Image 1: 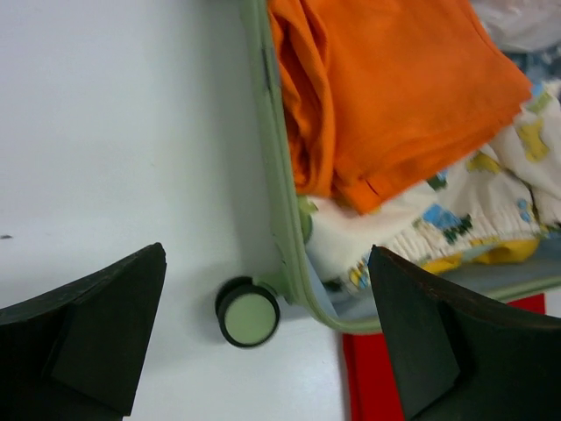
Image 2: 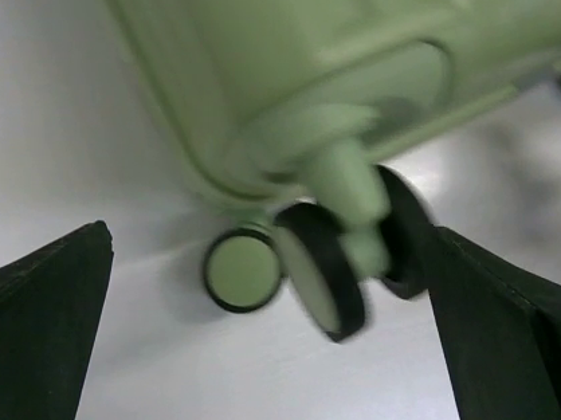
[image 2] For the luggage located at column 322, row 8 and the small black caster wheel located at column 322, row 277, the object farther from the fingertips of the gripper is the luggage.
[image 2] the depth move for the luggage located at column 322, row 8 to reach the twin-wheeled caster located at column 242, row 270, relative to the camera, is farther
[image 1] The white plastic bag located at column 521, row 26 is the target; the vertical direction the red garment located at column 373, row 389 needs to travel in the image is up.
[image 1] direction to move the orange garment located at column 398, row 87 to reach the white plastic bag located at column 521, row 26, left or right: right
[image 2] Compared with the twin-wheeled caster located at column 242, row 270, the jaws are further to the right in the image.
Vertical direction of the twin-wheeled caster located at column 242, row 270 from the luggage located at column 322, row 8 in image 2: down
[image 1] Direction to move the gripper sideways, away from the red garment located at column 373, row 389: left.
